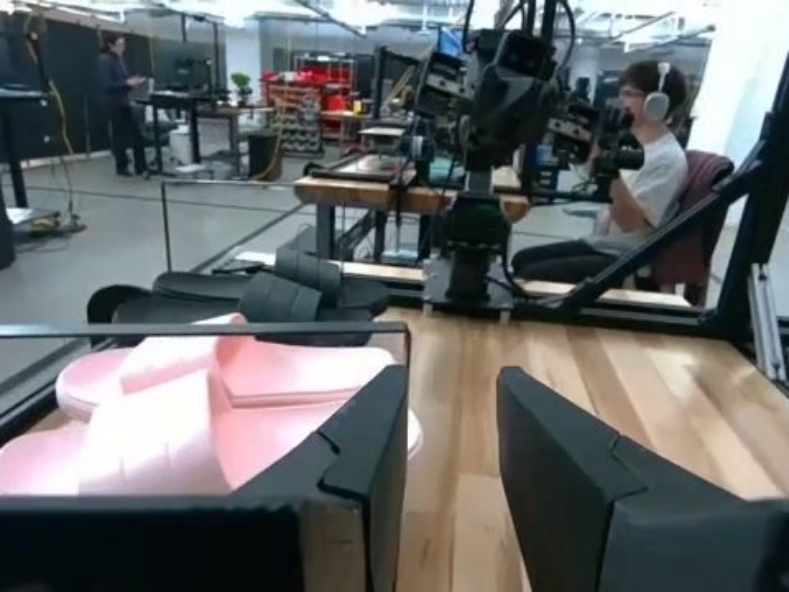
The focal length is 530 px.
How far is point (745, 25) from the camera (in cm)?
406.4
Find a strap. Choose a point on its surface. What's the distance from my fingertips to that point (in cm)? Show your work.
Where the fingertips would meet: at (460, 393), depth ≈ 11.0 cm
Strap: at (299, 268), depth ≈ 56.7 cm
Forward = object depth − fingertip depth = 56.7 − 11.0 = 45.7 cm
Right of the fingertips ≈ -12.8 cm
Down from the fingertips ≈ -5.3 cm
Straight-line distance = √(forward² + right² + down²) = √(45.7² + (-12.8)² + (-5.3)²) = 47.8 cm
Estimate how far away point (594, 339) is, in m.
0.708
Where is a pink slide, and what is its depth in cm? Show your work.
Location: (273, 375)
Edges: (57, 384), (391, 357)
Size in pixels = √((391 − 57)² + (384 − 357)²) = 335 px
Physical size ≈ 24.9 cm
Depth = focal length × physical size ÷ size in pixels = 530 × 24.9 ÷ 335 = 39.4 cm
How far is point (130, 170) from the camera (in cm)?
546.4
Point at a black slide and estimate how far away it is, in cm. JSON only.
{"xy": [347, 293], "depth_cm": 60.3}
